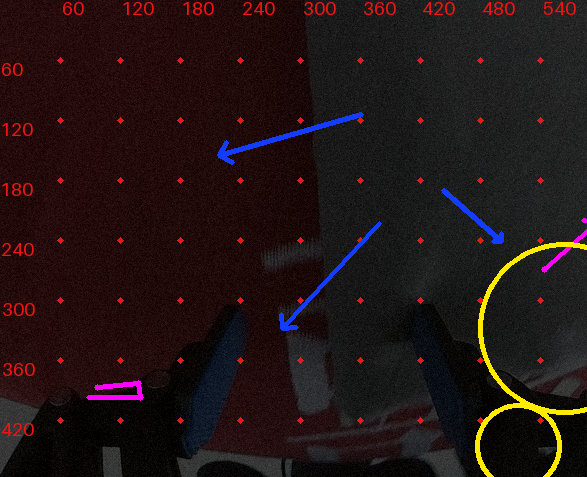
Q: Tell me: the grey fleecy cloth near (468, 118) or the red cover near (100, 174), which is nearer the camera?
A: The grey fleecy cloth.
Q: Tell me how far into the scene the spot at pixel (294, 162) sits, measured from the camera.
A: 150 mm.
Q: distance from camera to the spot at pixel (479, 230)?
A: 128 mm.
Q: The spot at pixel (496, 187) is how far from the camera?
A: 125 mm.
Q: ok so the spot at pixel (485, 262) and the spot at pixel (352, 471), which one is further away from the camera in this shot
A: The spot at pixel (352, 471).
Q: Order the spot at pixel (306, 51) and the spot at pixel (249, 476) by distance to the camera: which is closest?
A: The spot at pixel (306, 51).
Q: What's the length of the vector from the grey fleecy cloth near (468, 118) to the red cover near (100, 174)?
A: 177 mm.
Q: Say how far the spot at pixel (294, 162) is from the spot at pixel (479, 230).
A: 84 mm.
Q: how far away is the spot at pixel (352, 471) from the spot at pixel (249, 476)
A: 66 mm.
